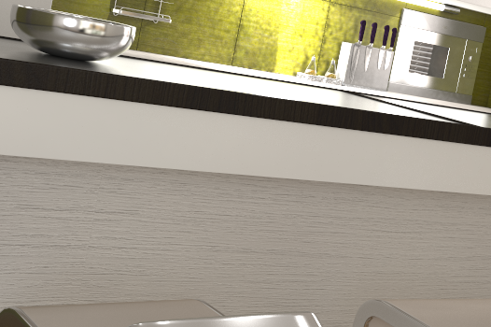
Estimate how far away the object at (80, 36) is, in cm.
208.1
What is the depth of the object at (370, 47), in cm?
429.4
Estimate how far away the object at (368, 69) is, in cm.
434.7
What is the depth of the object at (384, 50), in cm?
433.8
